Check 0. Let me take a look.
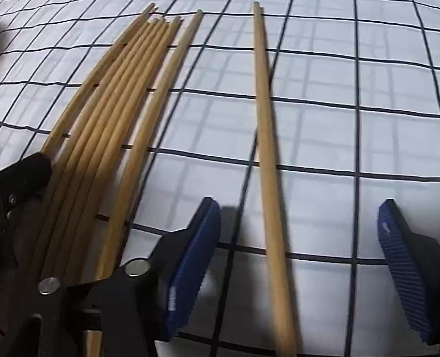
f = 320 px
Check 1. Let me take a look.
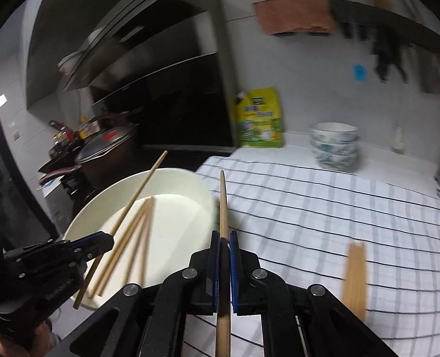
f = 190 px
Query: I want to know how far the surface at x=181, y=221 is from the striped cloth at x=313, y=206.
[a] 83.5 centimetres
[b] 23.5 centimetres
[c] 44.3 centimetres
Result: [b] 23.5 centimetres
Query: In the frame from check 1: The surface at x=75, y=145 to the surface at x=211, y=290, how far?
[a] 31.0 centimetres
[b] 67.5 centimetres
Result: [b] 67.5 centimetres
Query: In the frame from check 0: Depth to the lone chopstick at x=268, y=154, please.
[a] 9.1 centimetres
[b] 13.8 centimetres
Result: [b] 13.8 centimetres
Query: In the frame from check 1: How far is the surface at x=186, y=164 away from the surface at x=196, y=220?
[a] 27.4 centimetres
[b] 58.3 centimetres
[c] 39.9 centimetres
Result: [a] 27.4 centimetres
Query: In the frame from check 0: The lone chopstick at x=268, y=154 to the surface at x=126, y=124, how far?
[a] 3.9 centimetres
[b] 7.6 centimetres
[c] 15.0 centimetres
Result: [b] 7.6 centimetres
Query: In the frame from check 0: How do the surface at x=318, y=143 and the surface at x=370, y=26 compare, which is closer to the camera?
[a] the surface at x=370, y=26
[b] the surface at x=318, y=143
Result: [b] the surface at x=318, y=143
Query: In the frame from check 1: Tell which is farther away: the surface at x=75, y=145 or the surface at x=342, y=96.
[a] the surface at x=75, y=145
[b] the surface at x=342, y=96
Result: [a] the surface at x=75, y=145
